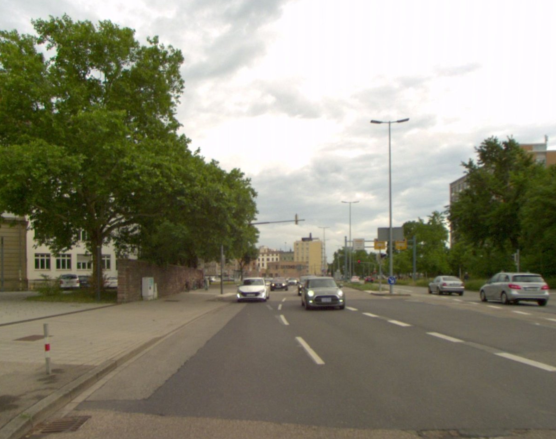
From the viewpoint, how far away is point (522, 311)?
17197 mm

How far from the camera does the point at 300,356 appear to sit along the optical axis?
835 cm

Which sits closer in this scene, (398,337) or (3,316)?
(398,337)

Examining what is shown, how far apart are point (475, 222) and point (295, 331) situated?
56.5 meters

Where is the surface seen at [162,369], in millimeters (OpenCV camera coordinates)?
(-2146, 2755, 7307)

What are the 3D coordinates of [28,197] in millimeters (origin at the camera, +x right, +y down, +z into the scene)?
(-11515, -976, 18879)

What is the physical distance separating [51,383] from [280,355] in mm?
4457

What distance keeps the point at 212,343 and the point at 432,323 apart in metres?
7.31

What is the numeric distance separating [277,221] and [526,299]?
20.3 metres

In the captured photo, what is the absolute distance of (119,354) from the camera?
26.8 feet

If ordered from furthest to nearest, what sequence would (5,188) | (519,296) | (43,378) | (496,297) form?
(496,297) → (519,296) → (5,188) → (43,378)

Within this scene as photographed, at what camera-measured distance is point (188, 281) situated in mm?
38983

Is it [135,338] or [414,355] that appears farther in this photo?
[135,338]

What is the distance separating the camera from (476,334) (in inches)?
432

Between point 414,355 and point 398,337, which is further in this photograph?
point 398,337

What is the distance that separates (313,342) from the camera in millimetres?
10234

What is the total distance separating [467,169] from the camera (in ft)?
188

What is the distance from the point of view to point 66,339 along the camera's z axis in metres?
9.86

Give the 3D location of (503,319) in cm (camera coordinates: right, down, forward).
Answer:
(742, 339, 1420)

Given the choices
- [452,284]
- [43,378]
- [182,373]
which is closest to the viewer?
[43,378]

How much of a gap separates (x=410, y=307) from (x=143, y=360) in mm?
14129

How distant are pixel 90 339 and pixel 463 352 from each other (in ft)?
28.6

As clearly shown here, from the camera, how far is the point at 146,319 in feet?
49.5
